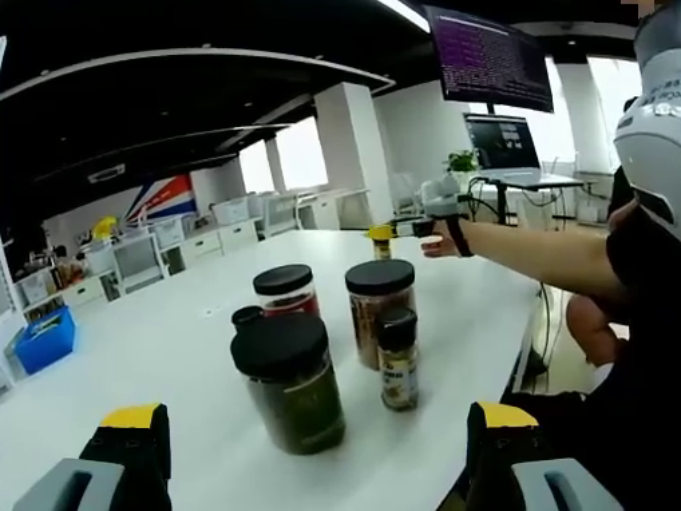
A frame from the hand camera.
Q1. Which one is closer up, the big dark jar at (288, 381) or the slim spice bottle at (396, 357)?
A1. the big dark jar

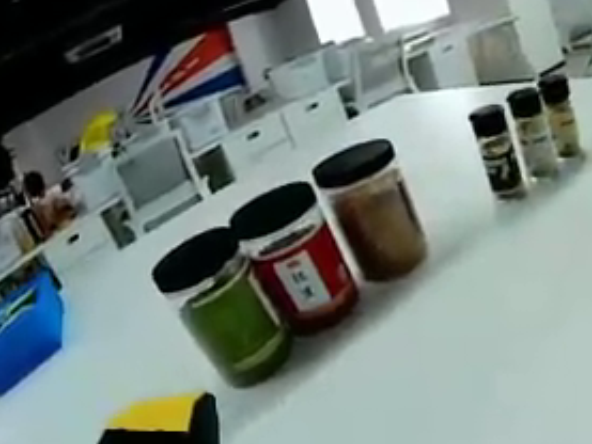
Q2. Which one is closer up, the point at (353, 284) or the point at (78, 88)?
A2. the point at (353, 284)

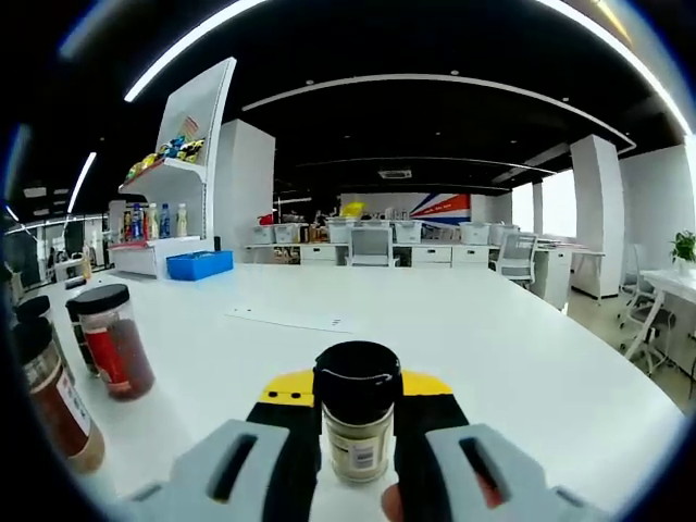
Q3. Which one is closer up, the point at (274, 97) or the point at (517, 309)?
A3. the point at (517, 309)

